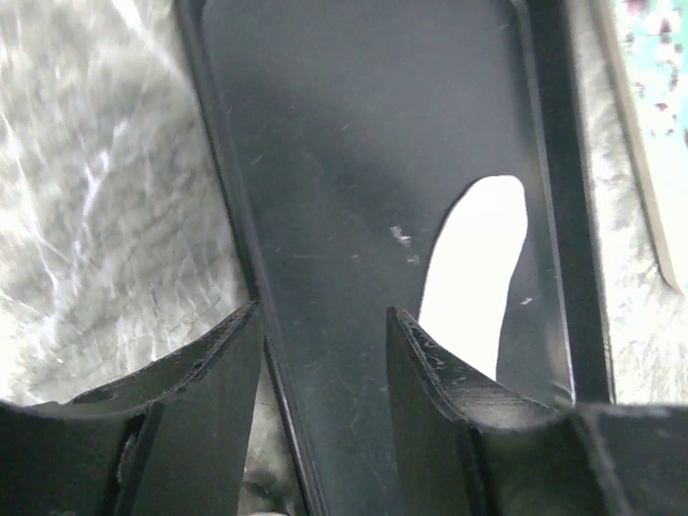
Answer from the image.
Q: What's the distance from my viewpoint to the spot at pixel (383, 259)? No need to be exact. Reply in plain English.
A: It's roughly 26 centimeters from the lens.
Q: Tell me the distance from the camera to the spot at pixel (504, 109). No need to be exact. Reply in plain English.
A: It's about 29 centimeters away.
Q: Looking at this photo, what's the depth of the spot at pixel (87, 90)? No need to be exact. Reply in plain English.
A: The camera is 18 centimeters from the spot at pixel (87, 90).
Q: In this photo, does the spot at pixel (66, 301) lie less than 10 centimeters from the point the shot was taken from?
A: no
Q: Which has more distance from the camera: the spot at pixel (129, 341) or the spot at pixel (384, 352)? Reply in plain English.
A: The more distant is the spot at pixel (384, 352).
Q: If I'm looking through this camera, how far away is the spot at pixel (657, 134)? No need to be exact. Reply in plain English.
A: It's roughly 38 centimeters from the lens.
